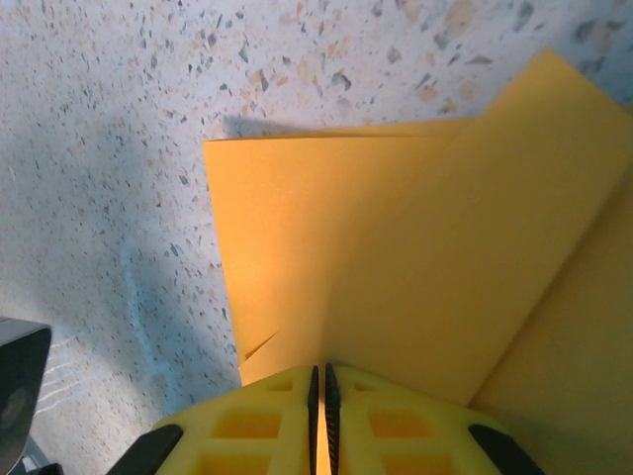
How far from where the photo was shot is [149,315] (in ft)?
0.513

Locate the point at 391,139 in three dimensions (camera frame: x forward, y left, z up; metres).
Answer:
(0.067, -0.013, 0.018)

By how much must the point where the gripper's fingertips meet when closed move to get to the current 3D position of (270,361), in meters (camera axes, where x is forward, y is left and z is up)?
(0.013, 0.014, 0.002)

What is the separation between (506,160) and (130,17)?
0.385 feet

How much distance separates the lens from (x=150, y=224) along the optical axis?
5.41 inches

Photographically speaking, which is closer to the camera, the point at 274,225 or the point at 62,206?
the point at 274,225

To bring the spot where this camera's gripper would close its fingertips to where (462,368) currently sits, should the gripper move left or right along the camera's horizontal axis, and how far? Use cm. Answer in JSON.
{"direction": "right", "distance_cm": 2.4}

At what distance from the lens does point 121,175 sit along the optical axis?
0.144 meters

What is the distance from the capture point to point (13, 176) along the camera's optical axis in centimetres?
24.6

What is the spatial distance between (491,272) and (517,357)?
0.048 ft

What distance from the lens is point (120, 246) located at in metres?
0.160

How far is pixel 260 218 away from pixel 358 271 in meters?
0.030

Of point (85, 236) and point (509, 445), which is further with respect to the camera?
point (85, 236)

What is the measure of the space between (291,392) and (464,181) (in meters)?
0.050

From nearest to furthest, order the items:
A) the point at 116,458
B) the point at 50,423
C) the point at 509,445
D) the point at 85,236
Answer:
the point at 509,445, the point at 85,236, the point at 116,458, the point at 50,423

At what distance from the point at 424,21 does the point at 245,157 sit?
0.049m

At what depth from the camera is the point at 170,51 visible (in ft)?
0.349

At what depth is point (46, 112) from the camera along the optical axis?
179 millimetres

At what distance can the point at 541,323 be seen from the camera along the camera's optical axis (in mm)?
58

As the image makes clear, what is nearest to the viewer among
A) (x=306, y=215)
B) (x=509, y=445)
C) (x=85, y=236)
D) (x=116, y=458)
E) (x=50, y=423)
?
(x=509, y=445)

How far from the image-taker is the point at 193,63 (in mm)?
101

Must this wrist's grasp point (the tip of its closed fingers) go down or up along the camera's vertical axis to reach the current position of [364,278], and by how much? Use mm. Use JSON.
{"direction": "up", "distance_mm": 27}

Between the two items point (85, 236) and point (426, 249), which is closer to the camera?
point (426, 249)

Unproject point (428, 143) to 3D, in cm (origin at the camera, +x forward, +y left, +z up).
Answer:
(6.2, -1.8, 1.6)

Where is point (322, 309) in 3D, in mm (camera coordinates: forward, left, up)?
(87, -1, -15)

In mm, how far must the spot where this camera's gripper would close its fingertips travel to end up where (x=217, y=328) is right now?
47

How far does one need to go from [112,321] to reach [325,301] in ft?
0.478
